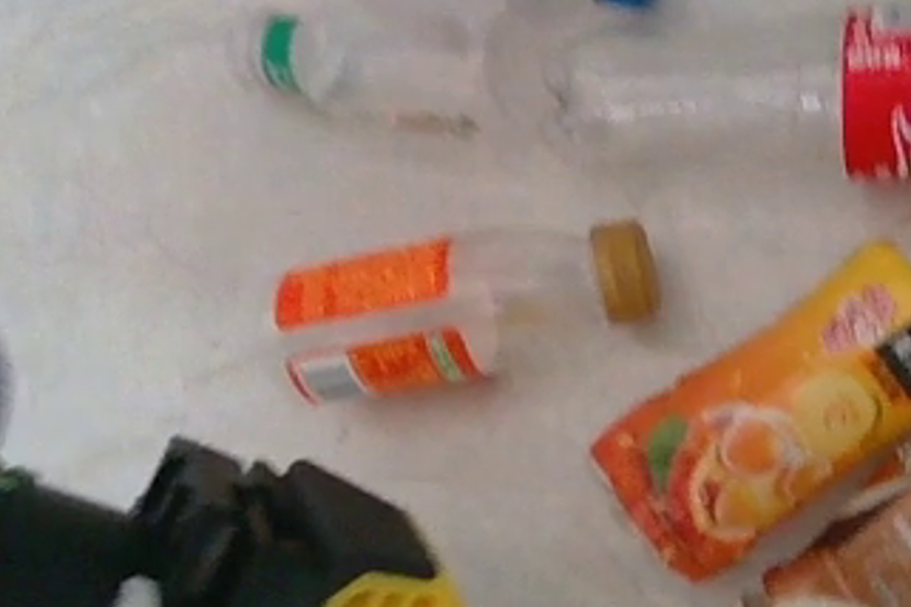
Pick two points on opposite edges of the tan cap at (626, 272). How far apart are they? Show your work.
True span ≈ 3.9 cm
Endpoints: (616, 221), (636, 321)
Span in pixels = sqrt((636 - 616)^2 + (321 - 221)^2) = 102 px
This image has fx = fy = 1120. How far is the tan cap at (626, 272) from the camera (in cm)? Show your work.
Distance from the camera = focal length * true span / span in pixels = 1120 * 3.9 / 102 = 42.8 cm
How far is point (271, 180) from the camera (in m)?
0.559
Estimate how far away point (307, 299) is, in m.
0.449
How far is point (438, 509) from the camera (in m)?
0.464
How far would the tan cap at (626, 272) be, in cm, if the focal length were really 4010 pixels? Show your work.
Distance from the camera = focal length * true span / span in pixels = 4010 * 3.9 / 102 = 153.3 cm
